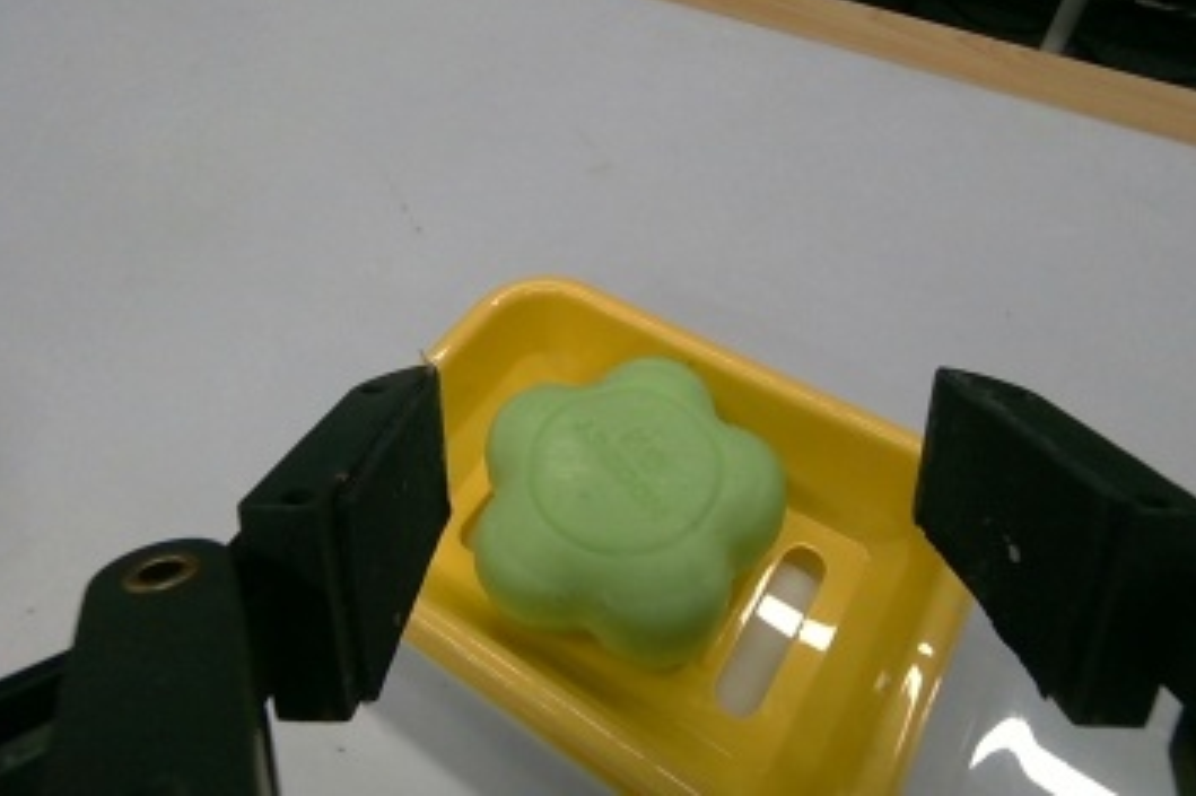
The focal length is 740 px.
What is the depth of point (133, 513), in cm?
19.5
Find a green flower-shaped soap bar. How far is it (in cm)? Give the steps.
Pixel: (631, 516)
Endpoints: (489, 455), (765, 549)
Size in the image = sqrt((765 - 489)^2 + (549 - 455)^2) = 292 px
Actual size: about 5.9 cm
Distance from the camera = focal length * actual size / size in the image = 740 * 5.9 / 292 = 15.0 cm
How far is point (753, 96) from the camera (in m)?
0.296
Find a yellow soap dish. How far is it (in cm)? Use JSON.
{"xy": [797, 719], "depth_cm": 15.3}
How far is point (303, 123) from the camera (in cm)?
29.5
